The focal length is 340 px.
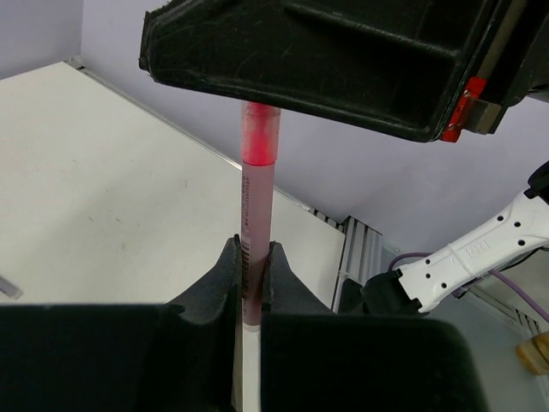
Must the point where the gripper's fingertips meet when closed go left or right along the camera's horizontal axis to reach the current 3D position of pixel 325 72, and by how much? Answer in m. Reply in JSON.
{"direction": "right", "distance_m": 0.020}

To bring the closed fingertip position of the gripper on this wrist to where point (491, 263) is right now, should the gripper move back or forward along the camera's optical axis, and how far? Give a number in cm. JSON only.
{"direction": "forward", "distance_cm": 25.7}

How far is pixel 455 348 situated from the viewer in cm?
3.4

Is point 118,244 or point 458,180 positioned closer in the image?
point 118,244

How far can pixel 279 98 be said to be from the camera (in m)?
0.09

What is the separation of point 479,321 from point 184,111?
0.82 m

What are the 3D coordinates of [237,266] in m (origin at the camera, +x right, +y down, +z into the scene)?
(-0.012, 0.019, 0.110)

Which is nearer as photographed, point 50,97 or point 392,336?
point 392,336

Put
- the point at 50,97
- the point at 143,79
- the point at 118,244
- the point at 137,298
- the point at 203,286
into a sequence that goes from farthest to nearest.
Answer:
the point at 143,79 → the point at 50,97 → the point at 118,244 → the point at 137,298 → the point at 203,286

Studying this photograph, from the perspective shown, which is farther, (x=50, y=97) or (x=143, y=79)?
(x=143, y=79)

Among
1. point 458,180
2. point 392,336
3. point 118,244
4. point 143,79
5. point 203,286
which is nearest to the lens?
point 392,336

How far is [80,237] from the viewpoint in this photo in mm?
463

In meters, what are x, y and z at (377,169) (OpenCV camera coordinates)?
(0.216, -0.081, 0.698)

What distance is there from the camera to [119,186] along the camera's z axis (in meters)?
0.55

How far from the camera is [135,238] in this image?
0.50 metres

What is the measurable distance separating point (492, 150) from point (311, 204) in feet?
1.23

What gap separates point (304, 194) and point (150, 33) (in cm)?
71.8

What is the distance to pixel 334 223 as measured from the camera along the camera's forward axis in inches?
30.52

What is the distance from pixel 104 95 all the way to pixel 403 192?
65.3cm

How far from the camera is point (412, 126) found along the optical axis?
9.6 centimetres

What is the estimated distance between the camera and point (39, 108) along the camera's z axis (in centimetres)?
57.9

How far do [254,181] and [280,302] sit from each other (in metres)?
0.05

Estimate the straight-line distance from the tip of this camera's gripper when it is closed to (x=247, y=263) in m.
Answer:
0.04

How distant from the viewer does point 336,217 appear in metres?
0.80

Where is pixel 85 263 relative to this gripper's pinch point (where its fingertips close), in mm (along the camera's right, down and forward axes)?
(-244, 55, 294)

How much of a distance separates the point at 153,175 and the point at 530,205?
55.8 centimetres

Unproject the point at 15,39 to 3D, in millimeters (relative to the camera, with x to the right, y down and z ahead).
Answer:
(-449, -294, 581)
